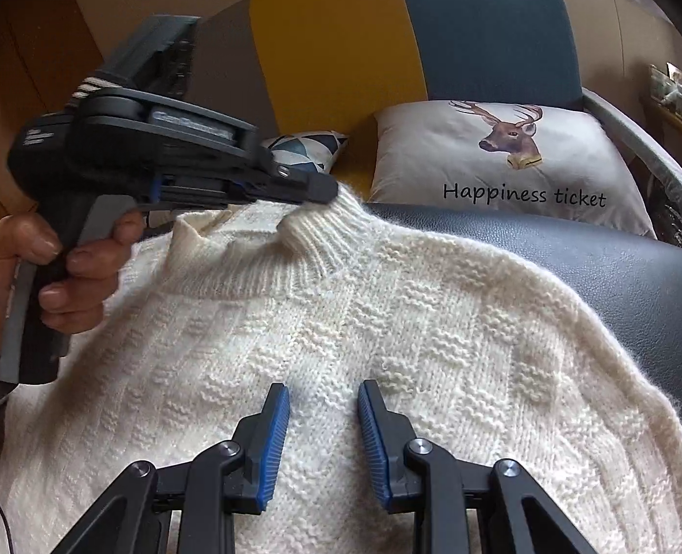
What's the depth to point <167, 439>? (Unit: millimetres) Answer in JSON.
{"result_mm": 111}

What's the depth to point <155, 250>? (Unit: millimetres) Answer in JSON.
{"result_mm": 227}

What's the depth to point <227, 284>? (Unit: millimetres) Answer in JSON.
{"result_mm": 171}

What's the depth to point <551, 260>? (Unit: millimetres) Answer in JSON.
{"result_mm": 144}

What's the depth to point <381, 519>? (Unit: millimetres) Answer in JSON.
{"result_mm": 79}

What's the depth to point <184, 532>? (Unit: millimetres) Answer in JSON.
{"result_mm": 39}

